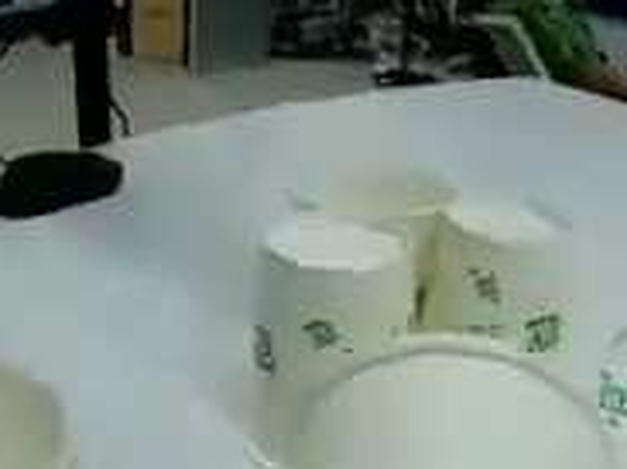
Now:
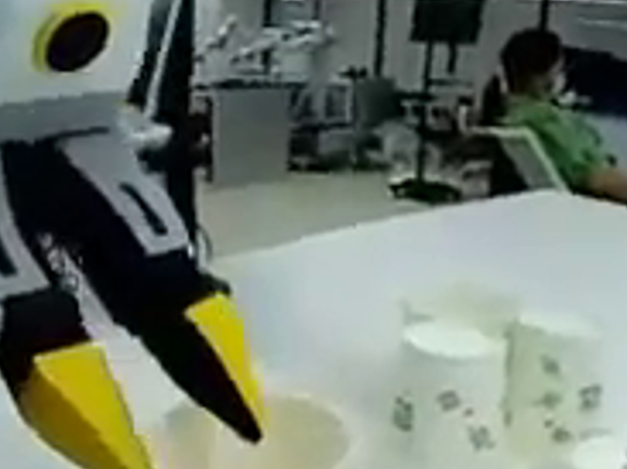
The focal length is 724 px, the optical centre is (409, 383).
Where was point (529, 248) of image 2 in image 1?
[495, 134]
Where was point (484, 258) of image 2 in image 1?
[438, 142]
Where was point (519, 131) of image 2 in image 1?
[504, 19]
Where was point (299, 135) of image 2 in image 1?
[282, 21]
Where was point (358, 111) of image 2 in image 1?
out of view
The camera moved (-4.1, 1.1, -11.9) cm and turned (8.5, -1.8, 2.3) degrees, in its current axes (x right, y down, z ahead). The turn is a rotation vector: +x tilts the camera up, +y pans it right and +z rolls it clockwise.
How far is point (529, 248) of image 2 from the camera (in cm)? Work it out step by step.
Match in image 1: (495, 134)
Lens distortion: too large to triangulate
Depth ≈ 89.3 cm
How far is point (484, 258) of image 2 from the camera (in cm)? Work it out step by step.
Match in image 1: (438, 142)
Lens distortion: too large to triangulate
Depth ≈ 84.0 cm
